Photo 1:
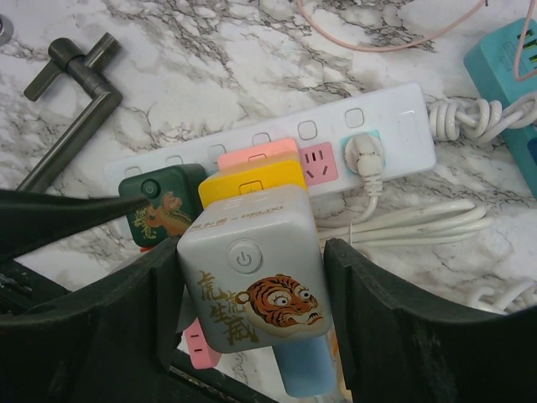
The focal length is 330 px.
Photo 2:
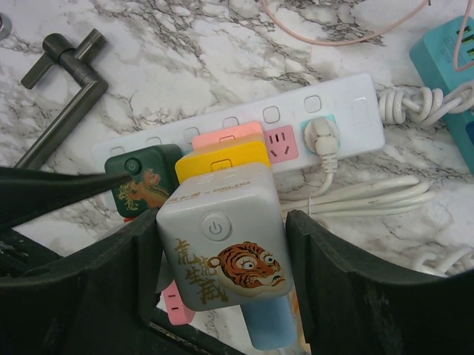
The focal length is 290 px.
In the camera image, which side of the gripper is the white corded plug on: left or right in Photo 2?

right

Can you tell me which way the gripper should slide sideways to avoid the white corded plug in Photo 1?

left

